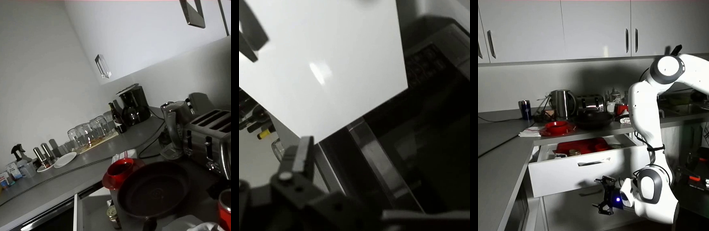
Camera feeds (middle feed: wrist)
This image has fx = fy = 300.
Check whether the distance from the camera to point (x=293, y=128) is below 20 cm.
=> No.
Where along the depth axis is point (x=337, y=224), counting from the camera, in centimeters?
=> Close to 8.4 cm.
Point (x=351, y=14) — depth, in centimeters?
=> 30.9 cm, roughly.
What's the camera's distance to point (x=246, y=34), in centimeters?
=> Looks like 26.4 cm.
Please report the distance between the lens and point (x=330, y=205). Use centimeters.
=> 9.1 cm.
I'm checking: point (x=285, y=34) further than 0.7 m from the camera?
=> No.
